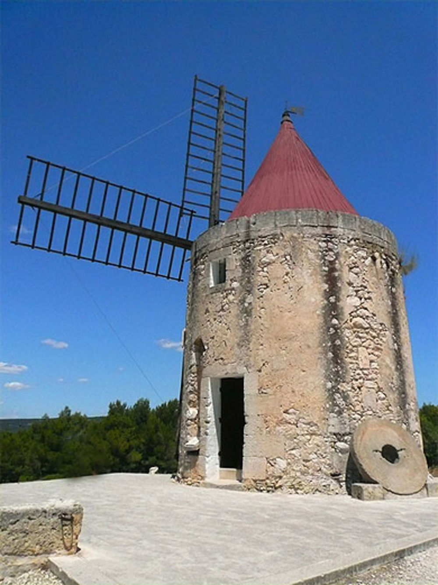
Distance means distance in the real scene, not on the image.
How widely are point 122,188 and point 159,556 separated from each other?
7938 millimetres

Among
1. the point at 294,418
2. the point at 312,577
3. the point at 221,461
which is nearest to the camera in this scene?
the point at 312,577

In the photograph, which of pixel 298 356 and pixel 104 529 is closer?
pixel 104 529

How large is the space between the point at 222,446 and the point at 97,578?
596cm

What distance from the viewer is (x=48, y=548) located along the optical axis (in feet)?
9.48

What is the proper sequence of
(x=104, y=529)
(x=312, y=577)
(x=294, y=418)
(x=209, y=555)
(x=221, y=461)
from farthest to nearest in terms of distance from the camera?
(x=221, y=461), (x=294, y=418), (x=104, y=529), (x=209, y=555), (x=312, y=577)

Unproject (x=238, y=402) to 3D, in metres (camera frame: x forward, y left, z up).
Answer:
(8.73, -0.35, -2.04)

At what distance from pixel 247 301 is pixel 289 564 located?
4.69m

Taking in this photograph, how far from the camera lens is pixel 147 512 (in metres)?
4.69

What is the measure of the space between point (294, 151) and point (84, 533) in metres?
7.66

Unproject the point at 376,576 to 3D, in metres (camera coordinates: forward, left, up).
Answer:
(2.88, -0.97, -1.74)

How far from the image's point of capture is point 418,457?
651cm

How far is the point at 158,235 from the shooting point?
32.9 feet

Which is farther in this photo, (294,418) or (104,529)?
(294,418)

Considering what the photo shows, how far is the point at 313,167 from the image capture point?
29.5ft

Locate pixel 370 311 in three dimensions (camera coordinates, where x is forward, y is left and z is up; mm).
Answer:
(7191, -2327, -285)

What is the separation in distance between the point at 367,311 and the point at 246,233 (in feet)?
7.39

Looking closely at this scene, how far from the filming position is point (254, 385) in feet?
22.4

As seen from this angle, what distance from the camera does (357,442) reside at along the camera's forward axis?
20.5 ft

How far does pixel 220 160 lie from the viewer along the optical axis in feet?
36.7

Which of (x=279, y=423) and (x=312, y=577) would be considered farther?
(x=279, y=423)

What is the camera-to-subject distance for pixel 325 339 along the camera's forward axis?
680cm

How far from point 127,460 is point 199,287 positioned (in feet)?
23.5
